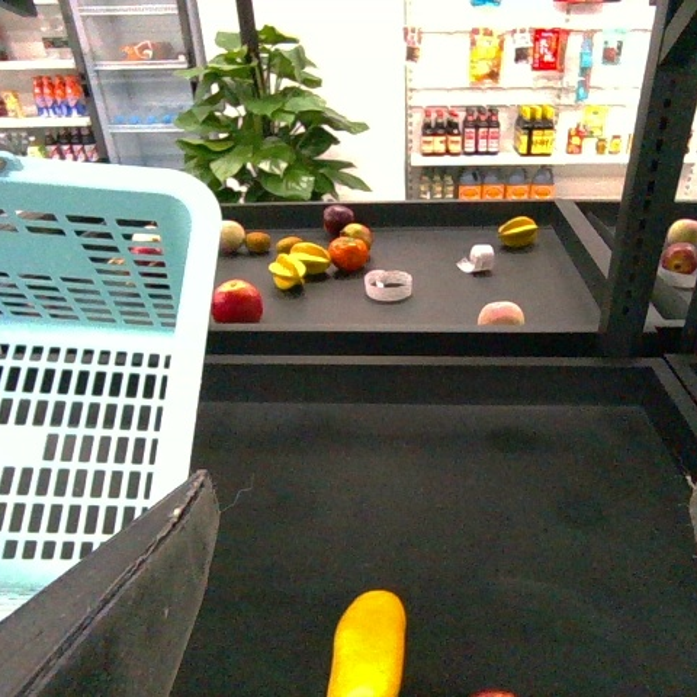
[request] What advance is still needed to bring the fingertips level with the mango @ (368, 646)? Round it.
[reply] 9 in
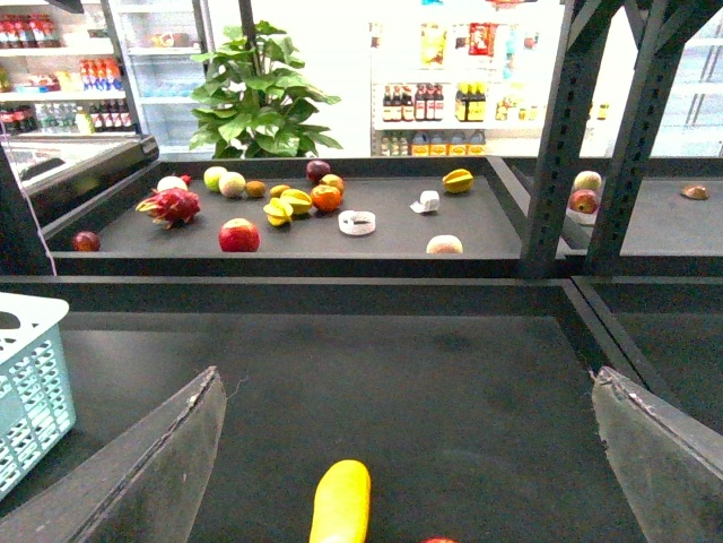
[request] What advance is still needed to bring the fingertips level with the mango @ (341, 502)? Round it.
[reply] 9 in
